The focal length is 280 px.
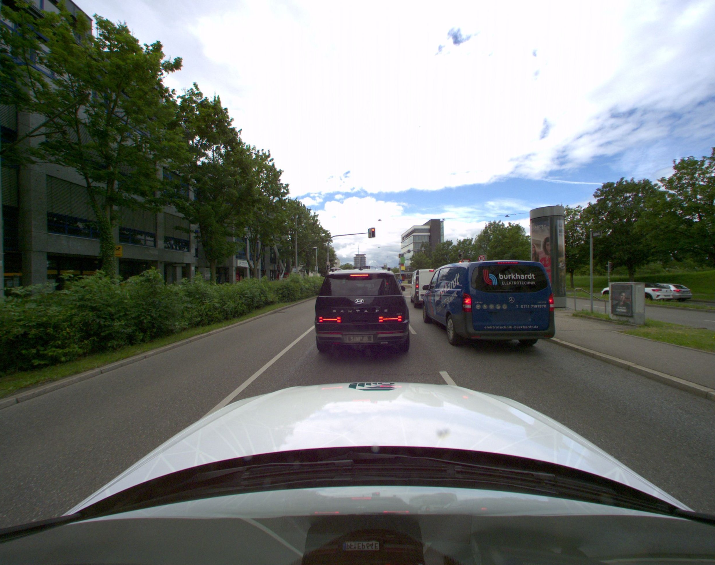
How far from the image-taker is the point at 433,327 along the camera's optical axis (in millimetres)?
8526

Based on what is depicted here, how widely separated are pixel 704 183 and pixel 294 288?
3267 centimetres

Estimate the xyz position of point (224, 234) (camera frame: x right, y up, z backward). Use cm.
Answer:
(-1043, 378, -2252)

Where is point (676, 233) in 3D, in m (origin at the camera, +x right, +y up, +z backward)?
(27.70, 4.16, -23.12)

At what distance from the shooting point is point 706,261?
21.6 metres

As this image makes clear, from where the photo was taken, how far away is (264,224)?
3247 cm

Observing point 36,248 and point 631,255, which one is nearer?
point 36,248

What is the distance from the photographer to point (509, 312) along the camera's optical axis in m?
5.47

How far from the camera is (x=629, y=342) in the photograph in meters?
5.70

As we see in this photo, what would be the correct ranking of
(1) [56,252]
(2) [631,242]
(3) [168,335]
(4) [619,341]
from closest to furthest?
1. (4) [619,341]
2. (3) [168,335]
3. (1) [56,252]
4. (2) [631,242]

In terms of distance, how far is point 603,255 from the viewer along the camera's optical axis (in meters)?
33.9

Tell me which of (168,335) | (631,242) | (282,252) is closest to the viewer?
(168,335)

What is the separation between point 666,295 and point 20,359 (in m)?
31.6

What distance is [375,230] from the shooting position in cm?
2786

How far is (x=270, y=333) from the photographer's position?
843 centimetres

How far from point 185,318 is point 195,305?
1.12 m

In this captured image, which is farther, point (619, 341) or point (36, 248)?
point (36, 248)

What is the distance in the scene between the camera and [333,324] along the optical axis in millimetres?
5090

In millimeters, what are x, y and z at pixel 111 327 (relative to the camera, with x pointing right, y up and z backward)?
(-5206, -939, -6182)

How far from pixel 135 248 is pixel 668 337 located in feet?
83.2

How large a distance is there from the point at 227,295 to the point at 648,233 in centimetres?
4033

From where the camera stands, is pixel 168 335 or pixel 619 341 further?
pixel 168 335

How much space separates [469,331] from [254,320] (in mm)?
9194
